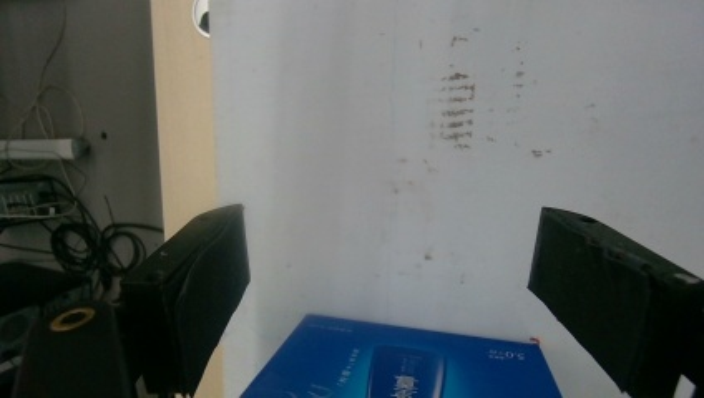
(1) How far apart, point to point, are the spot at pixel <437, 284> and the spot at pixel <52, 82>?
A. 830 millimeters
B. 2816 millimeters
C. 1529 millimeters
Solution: C
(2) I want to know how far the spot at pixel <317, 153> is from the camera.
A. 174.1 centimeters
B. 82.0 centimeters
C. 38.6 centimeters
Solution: C
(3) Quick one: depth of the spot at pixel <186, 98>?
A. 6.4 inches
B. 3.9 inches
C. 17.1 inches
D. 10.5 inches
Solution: C
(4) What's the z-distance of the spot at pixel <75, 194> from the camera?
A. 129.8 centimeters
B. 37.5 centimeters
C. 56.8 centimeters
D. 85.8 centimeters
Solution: A
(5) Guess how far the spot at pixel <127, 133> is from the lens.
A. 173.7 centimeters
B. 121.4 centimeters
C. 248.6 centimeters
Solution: B
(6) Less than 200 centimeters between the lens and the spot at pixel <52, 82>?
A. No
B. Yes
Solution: B
